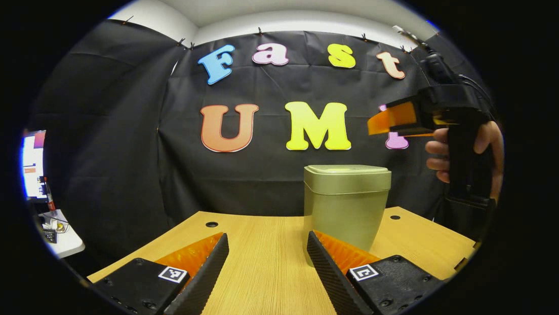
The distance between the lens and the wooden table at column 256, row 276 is 10.6 in.
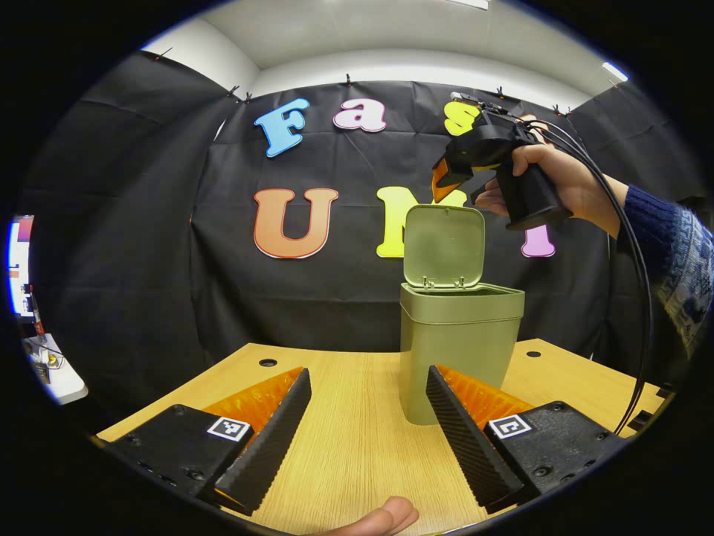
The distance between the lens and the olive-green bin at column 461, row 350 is 11.8 in.
